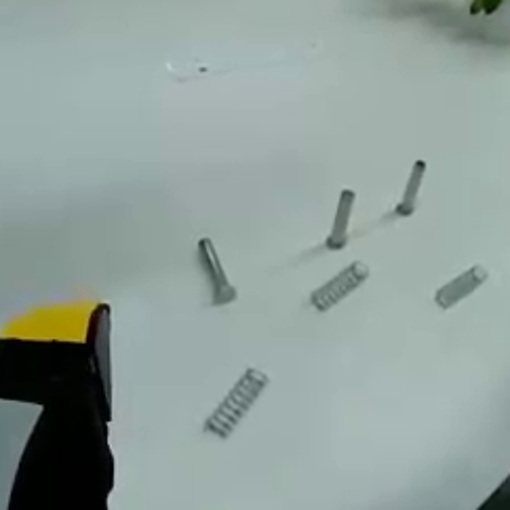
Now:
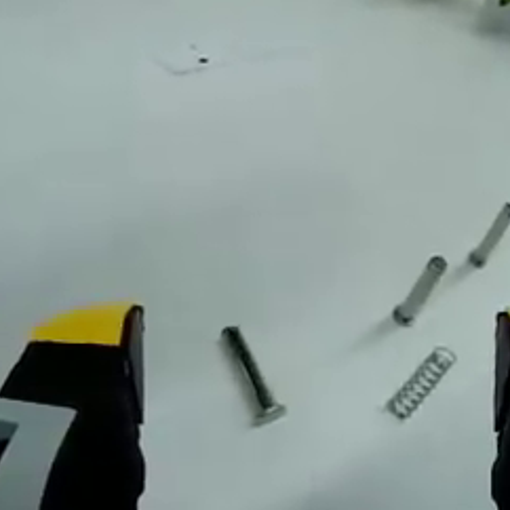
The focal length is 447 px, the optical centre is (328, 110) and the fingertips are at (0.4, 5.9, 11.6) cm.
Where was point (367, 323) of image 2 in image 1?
[306, 246]
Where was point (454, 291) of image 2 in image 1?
[379, 229]
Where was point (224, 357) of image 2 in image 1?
[197, 260]
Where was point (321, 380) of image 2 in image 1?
[265, 279]
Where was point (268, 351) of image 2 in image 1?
[229, 257]
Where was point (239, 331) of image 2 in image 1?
[210, 242]
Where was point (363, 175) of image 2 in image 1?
[322, 150]
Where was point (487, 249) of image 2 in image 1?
[411, 200]
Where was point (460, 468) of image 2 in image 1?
[363, 351]
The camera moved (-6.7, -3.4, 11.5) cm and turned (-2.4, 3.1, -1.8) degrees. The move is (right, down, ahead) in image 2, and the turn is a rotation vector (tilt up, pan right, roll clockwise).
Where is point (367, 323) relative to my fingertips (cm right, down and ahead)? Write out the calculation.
In image 1: (306, 246)
Lens distortion: too large to triangulate
Estimated depth ≈ 25.6 cm
Right of the camera ≈ 2.5 cm
Down from the camera ≈ 13.3 cm
From the fingertips = (right, down, depth) - fingertips = (2.5, 13.3, 25.6) - (0.4, 5.9, 11.6) = (2.1, 7.4, 14.0) cm
If I closed now, would that point be between the fingertips? no
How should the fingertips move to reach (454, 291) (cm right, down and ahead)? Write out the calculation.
In image 1: (379, 229)
Lens distortion: too large to triangulate
Estimated depth ≈ 28.8 cm
Right of the camera ≈ 8.9 cm
Down from the camera ≈ 12.8 cm
From the fingertips = (right, down, depth) - fingertips = (8.9, 12.8, 28.8) - (0.4, 5.9, 11.6) = (8.5, 6.9, 17.2) cm
If I closed now, would that point be between the fingertips? no
